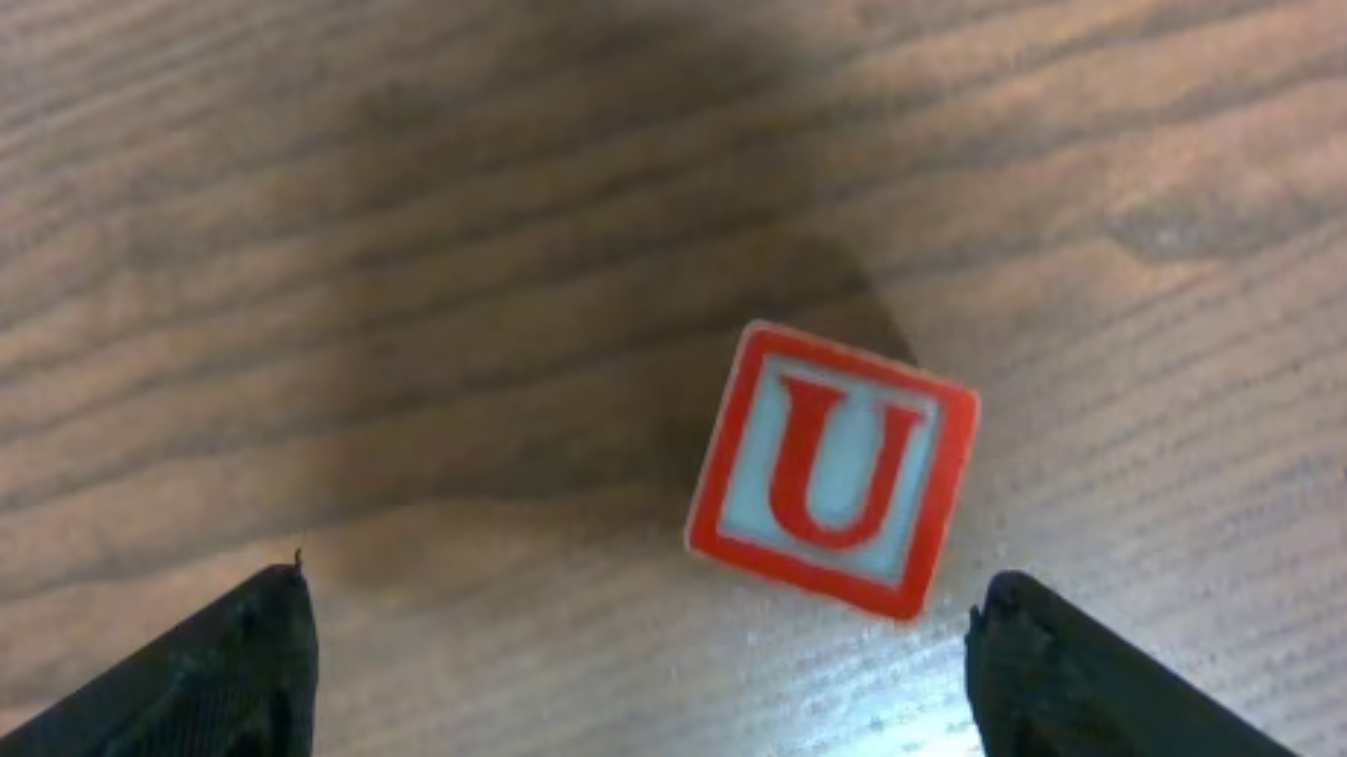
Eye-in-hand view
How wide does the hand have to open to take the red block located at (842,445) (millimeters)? roughly 30 mm
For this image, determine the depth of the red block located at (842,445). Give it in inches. roughly 4.6 in
